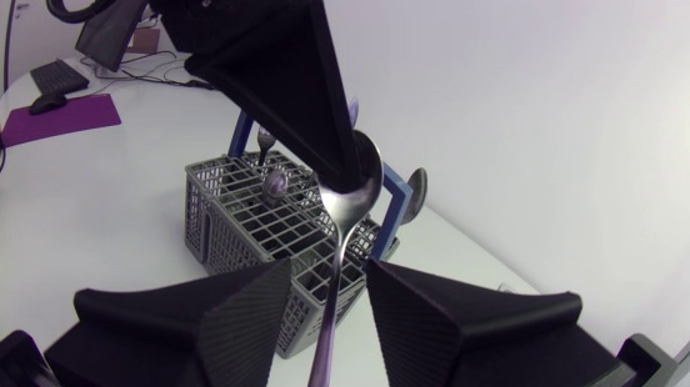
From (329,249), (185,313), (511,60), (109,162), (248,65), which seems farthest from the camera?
(511,60)

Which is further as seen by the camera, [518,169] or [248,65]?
[518,169]

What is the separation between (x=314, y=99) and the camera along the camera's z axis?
0.099 metres

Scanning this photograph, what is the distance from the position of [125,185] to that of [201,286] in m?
0.433

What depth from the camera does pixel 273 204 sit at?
27.8 cm

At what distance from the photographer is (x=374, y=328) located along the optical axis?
0.344 m

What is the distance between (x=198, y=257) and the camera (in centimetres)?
31.7

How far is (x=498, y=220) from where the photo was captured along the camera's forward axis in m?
0.628

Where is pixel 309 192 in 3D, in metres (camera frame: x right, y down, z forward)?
(-0.042, -0.001, 0.333)

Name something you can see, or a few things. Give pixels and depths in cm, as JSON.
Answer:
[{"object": "spoon", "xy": [344, 211], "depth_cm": 13.0}]

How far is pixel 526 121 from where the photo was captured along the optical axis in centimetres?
53.9

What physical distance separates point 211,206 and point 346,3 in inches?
29.98

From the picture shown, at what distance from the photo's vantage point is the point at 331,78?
95 mm

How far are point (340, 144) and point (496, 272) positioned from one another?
613 mm

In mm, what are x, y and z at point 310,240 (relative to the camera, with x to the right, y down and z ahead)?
(-33, 45, 267)

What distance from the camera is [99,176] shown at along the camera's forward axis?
350 millimetres

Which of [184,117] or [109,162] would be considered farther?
[184,117]

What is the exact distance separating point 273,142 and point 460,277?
42.7cm
